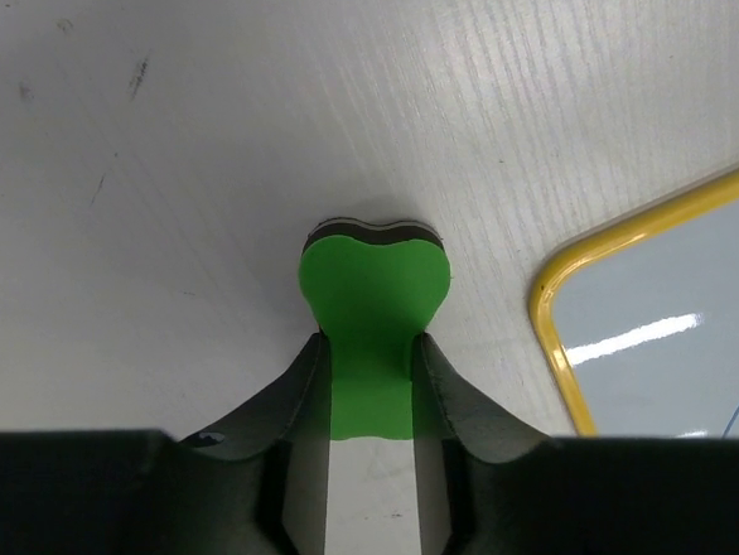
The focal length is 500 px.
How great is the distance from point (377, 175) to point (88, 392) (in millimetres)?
125

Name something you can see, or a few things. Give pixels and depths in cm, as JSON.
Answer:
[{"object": "bare tabletop", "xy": [163, 164], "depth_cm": 13.5}, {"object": "eraser", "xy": [372, 290], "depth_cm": 13.5}]

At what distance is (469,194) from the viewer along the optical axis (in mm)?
140

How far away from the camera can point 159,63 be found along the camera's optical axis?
123 millimetres

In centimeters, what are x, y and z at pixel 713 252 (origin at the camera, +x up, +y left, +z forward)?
(0.8, -10.6, 14.9)

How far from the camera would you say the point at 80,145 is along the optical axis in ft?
0.43

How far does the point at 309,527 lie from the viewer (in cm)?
8.6

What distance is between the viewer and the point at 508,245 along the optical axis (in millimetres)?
147

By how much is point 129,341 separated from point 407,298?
9.3 centimetres

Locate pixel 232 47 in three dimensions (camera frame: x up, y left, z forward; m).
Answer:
(0.056, 0.033, 0.122)

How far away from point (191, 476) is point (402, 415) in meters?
0.12

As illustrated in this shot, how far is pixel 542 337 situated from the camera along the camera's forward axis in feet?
0.52

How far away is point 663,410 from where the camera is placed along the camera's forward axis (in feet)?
0.59

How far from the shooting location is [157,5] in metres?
0.12

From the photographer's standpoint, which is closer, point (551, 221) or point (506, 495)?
point (506, 495)

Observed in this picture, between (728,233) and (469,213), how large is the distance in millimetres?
80

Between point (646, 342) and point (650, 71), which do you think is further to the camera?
point (646, 342)
